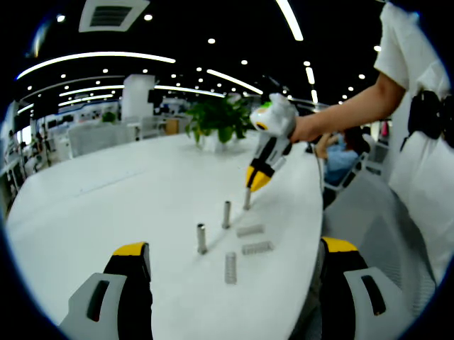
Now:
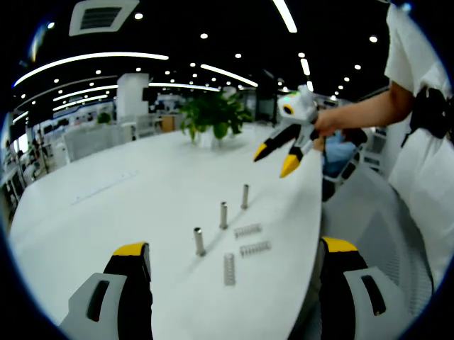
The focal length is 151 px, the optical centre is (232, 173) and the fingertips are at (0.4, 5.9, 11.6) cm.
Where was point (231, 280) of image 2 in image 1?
[232, 278]
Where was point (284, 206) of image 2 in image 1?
[286, 208]
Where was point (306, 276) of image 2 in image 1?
[307, 277]
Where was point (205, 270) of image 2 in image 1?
[206, 268]
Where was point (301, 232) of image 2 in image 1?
[302, 234]
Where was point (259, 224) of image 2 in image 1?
[262, 224]
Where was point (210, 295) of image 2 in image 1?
[210, 293]
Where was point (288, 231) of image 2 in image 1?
[290, 233]
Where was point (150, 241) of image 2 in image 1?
[150, 241]
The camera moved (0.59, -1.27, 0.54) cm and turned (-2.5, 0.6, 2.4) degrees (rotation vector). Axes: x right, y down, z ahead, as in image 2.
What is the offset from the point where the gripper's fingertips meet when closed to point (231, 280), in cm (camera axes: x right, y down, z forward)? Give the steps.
In image 1: (232, 278)
Lens distortion: too large to triangulate
Depth by eye ≈ 17.8 cm
Right of the camera ≈ -0.2 cm
Down from the camera ≈ 15.5 cm
From the fingertips = (right, down, depth) - fingertips = (-0.2, 15.5, 17.8) - (0.4, 5.9, 11.6) = (-0.6, 9.6, 6.2) cm
Would closing now pinch that exact spot? no
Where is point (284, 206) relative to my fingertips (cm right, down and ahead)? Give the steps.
In image 1: (286, 208)
Lens distortion: small
Corrected for the turn = (286, 208) rotated by (2.5, -0.6, -2.4) degrees = (285, 199)
Parallax in y = 199 - 206 = -7 px, too small to triangulate
Depth by eye ≈ 34.9 cm
Right of the camera ≈ 12.7 cm
Down from the camera ≈ 8.2 cm
From the fingertips = (right, down, depth) - fingertips = (12.7, 8.2, 34.9) - (0.4, 5.9, 11.6) = (12.3, 2.3, 23.3) cm
Would closing now pinch that exact spot? no
